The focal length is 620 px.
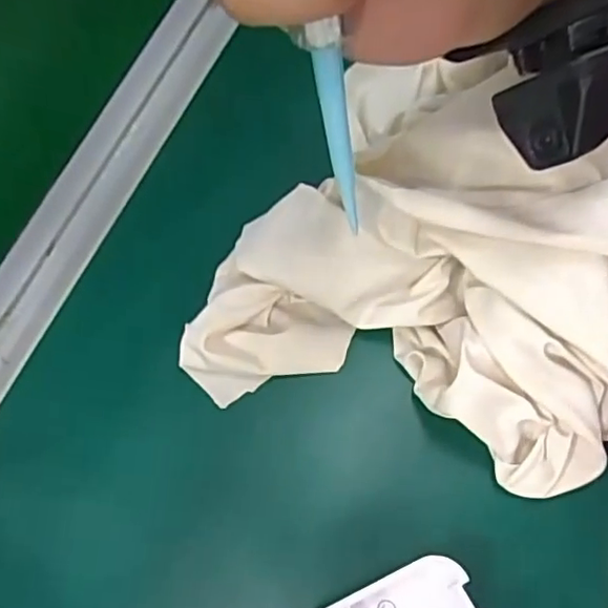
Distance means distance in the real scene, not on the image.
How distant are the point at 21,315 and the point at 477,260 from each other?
22.4cm

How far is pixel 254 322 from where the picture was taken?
30.8 centimetres

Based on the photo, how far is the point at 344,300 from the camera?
29.5 cm

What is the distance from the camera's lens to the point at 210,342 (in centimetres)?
29.1

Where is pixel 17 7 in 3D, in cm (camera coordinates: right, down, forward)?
(-21.2, -21.1, 50.4)

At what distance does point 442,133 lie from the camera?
0.286 meters

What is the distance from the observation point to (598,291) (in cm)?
25.8

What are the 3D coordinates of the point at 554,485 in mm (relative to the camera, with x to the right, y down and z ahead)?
(112, 82, 272)

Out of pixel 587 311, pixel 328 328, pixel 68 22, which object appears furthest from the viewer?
pixel 68 22

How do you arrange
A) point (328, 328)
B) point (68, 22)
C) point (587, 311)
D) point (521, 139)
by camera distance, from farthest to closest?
point (68, 22) > point (328, 328) > point (587, 311) > point (521, 139)

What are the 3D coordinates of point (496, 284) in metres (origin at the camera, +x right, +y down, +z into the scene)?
(0.077, -0.006, 0.262)

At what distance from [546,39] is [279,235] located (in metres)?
0.129

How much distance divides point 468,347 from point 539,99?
99mm

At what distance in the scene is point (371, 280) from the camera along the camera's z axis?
29.0 cm

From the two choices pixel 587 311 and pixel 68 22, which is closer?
pixel 587 311

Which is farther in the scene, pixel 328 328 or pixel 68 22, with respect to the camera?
pixel 68 22

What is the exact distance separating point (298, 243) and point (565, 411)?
0.137 m

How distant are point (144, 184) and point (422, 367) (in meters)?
0.168

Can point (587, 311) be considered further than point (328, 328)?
No

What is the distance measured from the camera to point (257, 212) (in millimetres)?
336

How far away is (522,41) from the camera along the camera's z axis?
0.716ft

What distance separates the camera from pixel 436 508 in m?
0.294
